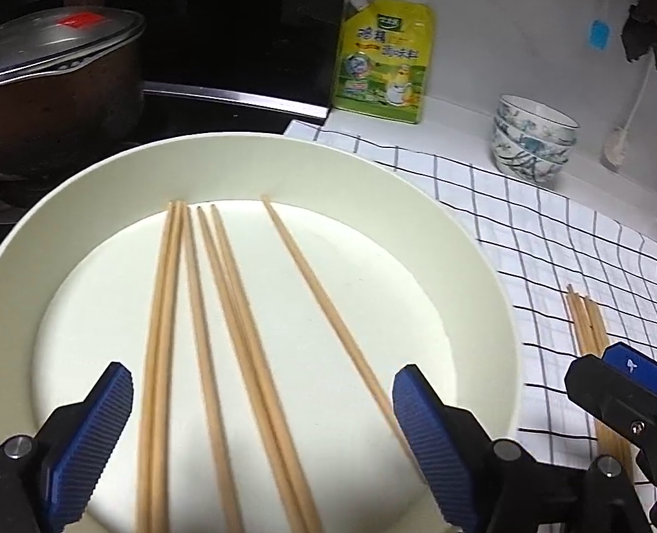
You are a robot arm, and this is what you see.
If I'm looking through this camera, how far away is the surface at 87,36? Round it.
Roughly 21 centimetres from the viewpoint.

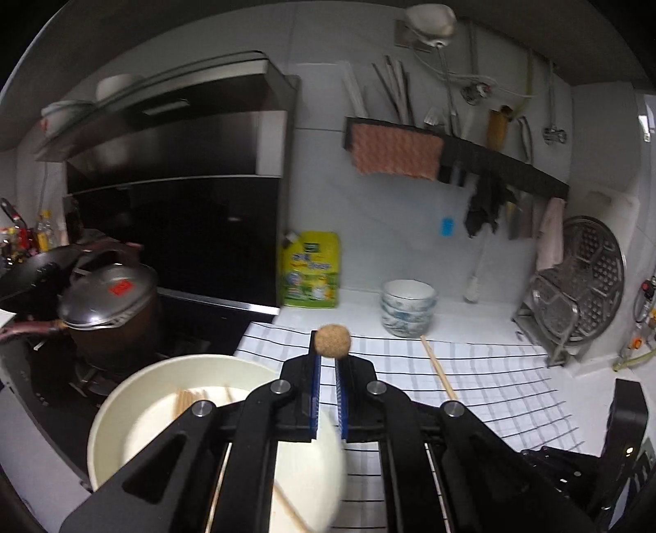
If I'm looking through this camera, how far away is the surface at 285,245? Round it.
Roughly 57 centimetres from the viewpoint.

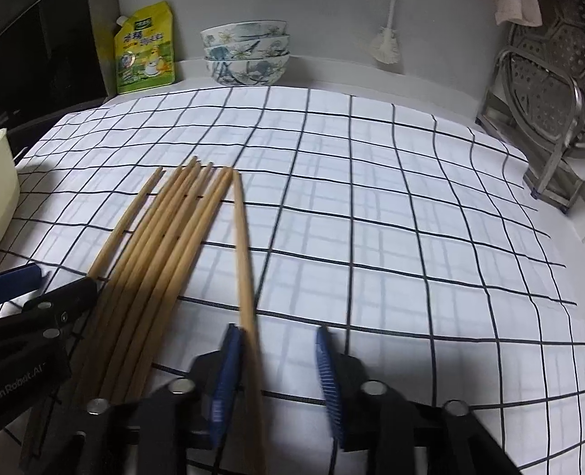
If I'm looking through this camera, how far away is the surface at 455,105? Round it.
Roughly 39 centimetres from the viewpoint.

